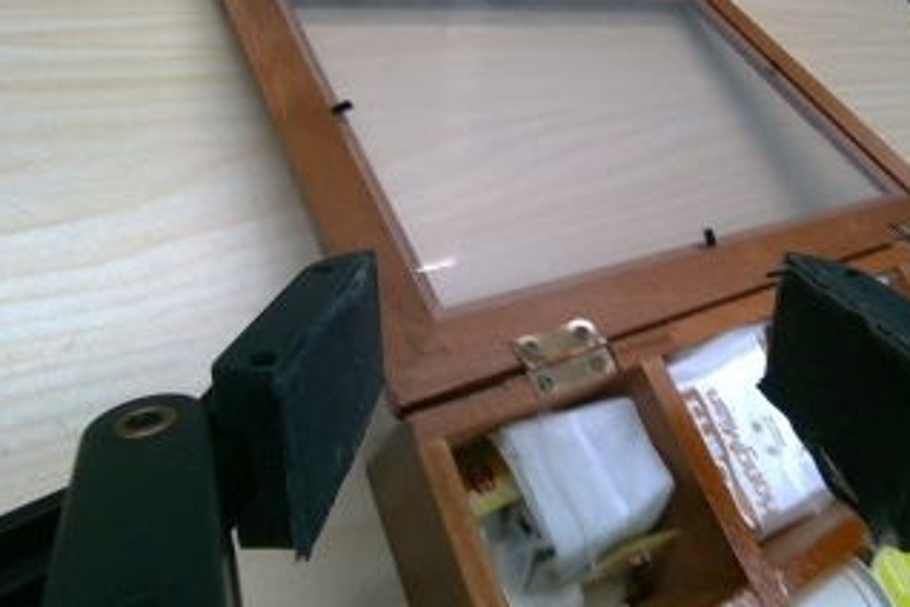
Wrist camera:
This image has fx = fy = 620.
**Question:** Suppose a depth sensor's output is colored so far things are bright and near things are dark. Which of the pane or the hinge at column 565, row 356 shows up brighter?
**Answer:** the pane

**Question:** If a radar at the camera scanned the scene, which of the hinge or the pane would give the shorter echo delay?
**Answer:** the hinge

